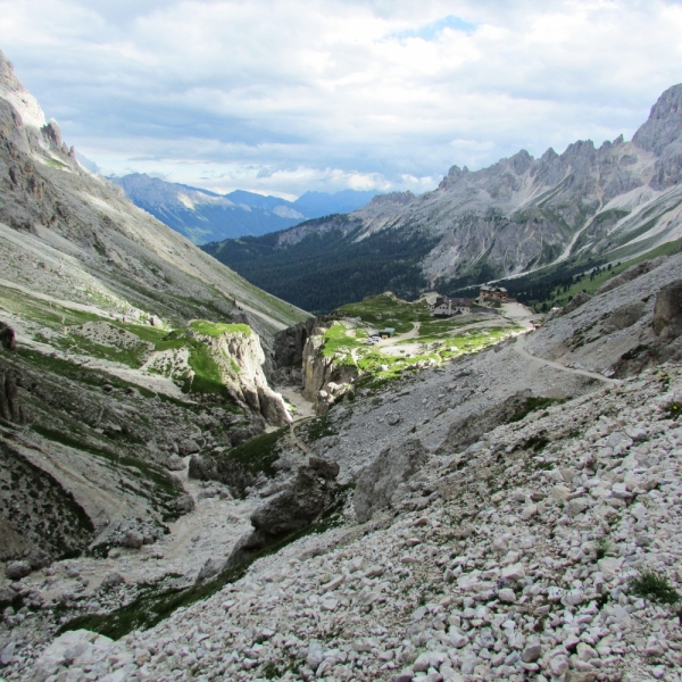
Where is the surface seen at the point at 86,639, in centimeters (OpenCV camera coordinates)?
(-1450, 1703, 2892)

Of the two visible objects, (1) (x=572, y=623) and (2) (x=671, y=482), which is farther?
(2) (x=671, y=482)

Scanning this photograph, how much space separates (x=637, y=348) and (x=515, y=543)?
42.9 metres

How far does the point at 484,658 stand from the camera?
13102mm

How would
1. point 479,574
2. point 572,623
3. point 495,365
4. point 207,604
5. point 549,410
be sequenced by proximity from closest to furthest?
point 572,623 → point 479,574 → point 207,604 → point 549,410 → point 495,365

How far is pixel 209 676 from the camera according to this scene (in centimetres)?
1820

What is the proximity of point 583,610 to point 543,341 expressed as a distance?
65243 mm

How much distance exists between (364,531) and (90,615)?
24.0 m

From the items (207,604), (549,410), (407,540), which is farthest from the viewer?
(549,410)

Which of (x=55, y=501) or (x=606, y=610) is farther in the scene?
(x=55, y=501)

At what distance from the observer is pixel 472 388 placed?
68375 mm

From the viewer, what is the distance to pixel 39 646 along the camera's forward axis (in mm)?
32875

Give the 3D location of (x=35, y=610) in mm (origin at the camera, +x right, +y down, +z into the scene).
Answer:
(-22095, 19544, 36688)

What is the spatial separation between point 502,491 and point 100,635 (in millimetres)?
24911

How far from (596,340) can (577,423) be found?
135 ft

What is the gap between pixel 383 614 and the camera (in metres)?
16.9

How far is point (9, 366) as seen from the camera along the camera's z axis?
62156mm

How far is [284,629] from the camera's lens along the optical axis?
18703 mm

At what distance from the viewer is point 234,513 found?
60.0m

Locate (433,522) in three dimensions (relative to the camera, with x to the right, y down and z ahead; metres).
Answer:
(3.92, 7.68, 21.47)

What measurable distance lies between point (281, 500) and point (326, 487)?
392 cm

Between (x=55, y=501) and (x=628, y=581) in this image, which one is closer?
(x=628, y=581)

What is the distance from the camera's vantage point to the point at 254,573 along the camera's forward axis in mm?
28891
